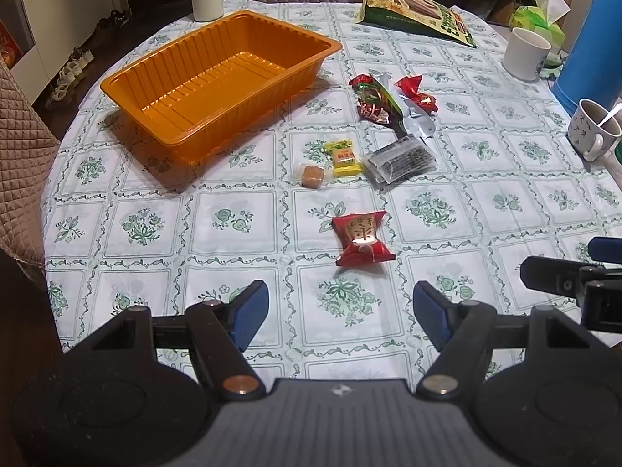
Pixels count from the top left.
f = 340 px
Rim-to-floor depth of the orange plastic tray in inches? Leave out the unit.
2.5
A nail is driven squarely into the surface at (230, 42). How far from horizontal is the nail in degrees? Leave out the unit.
14
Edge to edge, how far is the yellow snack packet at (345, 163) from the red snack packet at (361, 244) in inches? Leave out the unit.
2.5
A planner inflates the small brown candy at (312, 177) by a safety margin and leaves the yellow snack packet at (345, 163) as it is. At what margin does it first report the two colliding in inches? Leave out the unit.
0.5
